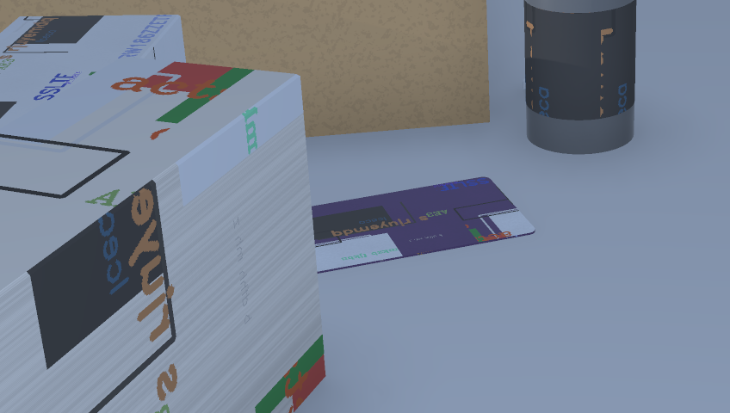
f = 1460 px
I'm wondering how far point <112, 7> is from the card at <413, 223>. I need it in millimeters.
Around 161 mm.
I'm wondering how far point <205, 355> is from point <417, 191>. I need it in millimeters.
Around 205 mm.
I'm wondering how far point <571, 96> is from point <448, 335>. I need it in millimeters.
Around 154 mm.
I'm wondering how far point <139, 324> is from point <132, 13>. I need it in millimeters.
Around 278 mm.
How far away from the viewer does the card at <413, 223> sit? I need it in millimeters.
Around 546 mm.
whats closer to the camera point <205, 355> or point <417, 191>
Point <205, 355>.
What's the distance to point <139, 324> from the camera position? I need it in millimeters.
Around 351 mm.
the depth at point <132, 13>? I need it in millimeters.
Around 604 mm.
